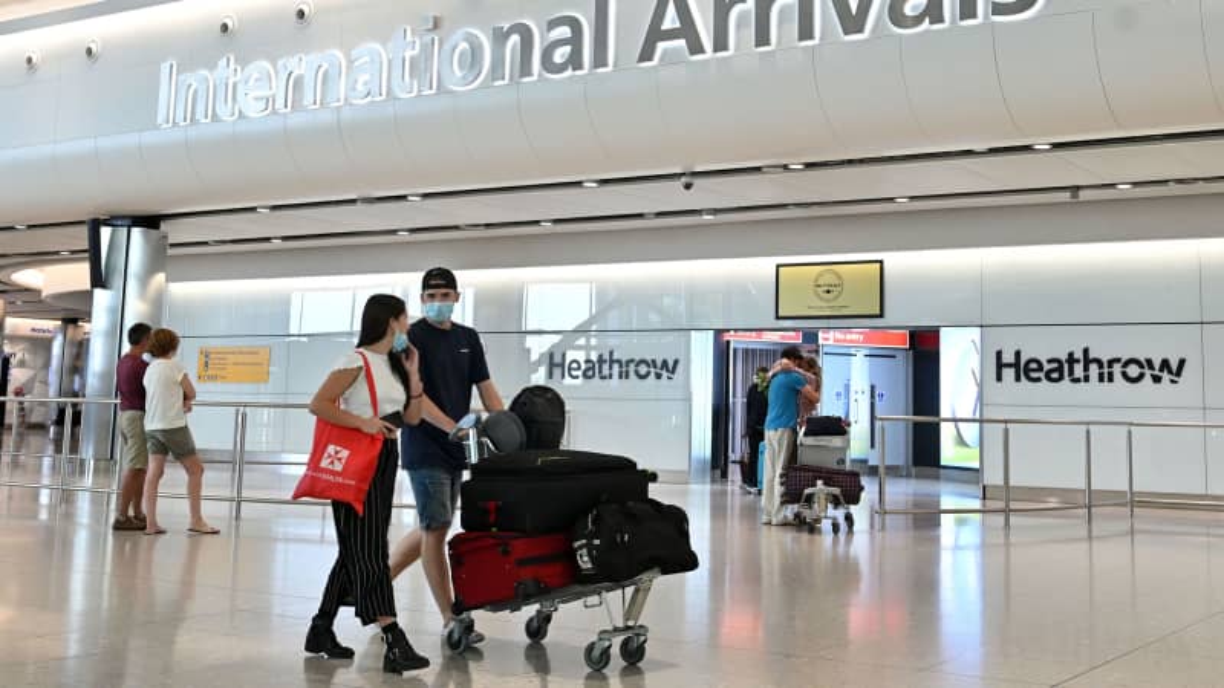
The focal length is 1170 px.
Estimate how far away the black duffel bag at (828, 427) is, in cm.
1041.4
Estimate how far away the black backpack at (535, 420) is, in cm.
462.9
